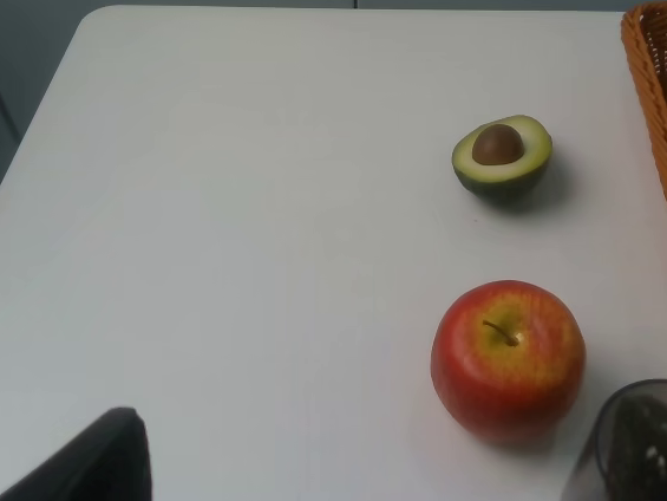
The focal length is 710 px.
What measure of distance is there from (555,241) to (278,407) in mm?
213

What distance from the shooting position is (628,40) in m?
0.511

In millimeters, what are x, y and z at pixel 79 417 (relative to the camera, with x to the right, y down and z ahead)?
(-139, 92, 402)

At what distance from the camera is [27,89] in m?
0.810

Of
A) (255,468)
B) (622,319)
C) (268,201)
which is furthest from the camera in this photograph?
(268,201)

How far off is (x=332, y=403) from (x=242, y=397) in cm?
5.1

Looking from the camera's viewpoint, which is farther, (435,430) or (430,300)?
(430,300)

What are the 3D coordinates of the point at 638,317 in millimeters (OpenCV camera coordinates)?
(186, 41, 435)

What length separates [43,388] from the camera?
1.356 feet

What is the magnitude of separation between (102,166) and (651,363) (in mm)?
388

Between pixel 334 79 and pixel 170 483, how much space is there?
0.338 m

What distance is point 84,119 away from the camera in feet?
1.809

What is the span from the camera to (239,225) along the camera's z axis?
486 millimetres

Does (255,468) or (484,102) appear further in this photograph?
(484,102)

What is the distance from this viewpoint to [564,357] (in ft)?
1.128

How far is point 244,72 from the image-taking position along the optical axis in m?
0.585

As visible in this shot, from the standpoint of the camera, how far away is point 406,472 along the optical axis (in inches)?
14.93

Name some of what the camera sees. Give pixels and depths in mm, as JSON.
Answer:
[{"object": "halved avocado", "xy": [503, 154], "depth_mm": 468}, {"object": "red apple", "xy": [507, 359], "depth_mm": 344}, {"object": "grey translucent cup", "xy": [652, 461], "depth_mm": 95}]
